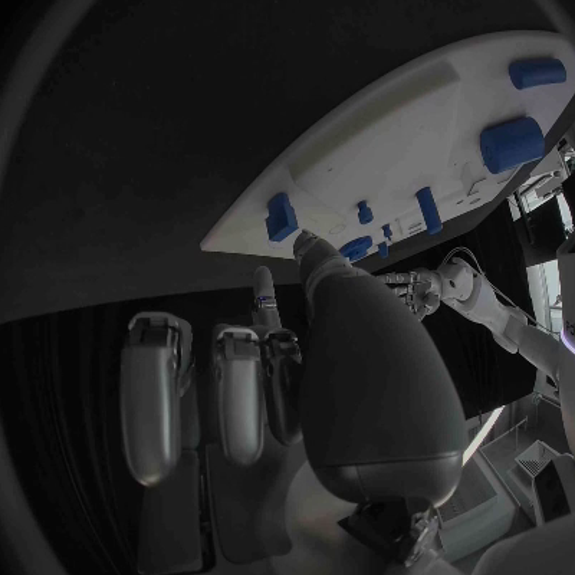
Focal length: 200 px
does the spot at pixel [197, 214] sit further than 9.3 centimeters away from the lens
Yes.
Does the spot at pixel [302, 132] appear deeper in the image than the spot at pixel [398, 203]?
No.
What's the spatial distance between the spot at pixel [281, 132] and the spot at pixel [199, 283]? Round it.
24 centimeters.
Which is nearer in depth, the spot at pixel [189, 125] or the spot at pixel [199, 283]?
The spot at pixel [189, 125].
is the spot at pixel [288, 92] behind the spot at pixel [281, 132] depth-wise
No.
